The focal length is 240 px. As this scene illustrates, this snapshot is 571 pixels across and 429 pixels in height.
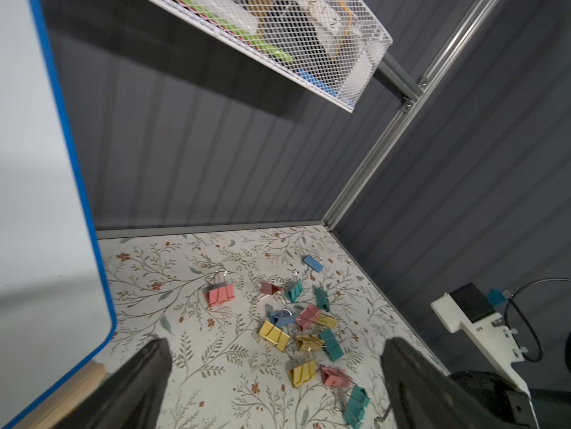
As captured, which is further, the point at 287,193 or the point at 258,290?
the point at 287,193

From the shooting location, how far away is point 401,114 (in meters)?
0.721

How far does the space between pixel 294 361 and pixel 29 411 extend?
13.29 inches

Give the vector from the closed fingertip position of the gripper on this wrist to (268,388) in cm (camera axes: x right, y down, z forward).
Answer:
(-2.2, 19.6, 26.9)

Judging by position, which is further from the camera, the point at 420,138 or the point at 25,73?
the point at 420,138

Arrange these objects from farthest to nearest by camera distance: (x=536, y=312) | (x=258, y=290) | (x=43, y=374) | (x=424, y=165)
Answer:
(x=424, y=165) → (x=536, y=312) → (x=258, y=290) → (x=43, y=374)

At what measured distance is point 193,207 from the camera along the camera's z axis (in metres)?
0.526

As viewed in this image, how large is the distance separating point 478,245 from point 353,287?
1.044 ft

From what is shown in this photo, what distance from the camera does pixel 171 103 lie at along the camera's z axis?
1.195ft

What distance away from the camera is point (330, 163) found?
70.3 centimetres

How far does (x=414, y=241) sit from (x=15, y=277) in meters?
0.798

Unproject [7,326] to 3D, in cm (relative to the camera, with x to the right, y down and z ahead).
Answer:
(-19.1, 7.2, 15.5)

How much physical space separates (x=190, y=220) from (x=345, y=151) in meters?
0.464

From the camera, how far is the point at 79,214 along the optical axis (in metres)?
0.182

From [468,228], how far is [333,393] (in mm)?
508

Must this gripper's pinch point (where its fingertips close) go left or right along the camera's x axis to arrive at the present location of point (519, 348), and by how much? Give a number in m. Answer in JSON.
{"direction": "right", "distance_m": 0.226}

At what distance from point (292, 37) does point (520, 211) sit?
24.40 inches

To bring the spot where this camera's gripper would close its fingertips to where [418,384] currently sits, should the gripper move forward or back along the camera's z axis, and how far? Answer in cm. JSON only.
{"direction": "back", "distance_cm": 2.0}

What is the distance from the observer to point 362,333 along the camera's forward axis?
550 mm

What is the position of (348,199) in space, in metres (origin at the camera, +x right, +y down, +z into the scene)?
(0.218, -0.050, 0.856)

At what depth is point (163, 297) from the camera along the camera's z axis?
0.381m

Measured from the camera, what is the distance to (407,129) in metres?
0.731

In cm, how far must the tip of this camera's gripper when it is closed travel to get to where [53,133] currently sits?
19.5

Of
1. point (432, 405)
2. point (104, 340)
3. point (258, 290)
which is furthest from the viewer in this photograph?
point (258, 290)

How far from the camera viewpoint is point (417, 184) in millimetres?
716

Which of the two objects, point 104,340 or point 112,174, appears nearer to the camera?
point 104,340

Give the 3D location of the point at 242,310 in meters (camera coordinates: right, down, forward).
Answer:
(-0.080, 0.165, 0.439)
